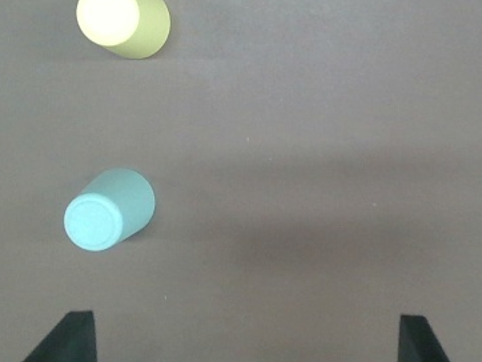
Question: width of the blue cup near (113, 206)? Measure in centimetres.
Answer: ~6.5 centimetres

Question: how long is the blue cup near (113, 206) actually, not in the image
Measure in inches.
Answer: ~3.8 inches

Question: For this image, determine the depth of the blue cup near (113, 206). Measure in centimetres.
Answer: ~48.2 centimetres

